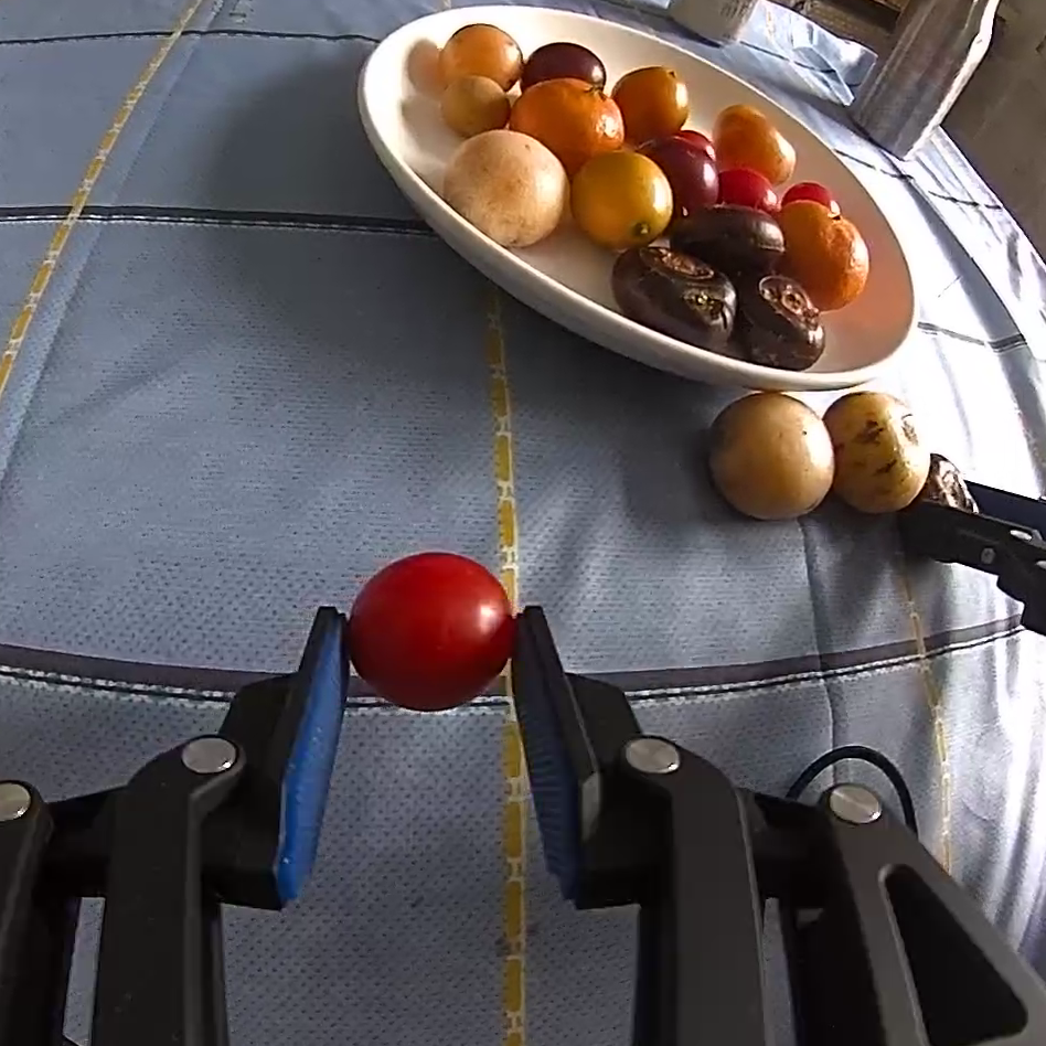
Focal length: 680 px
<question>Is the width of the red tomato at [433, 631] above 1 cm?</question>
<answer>yes</answer>
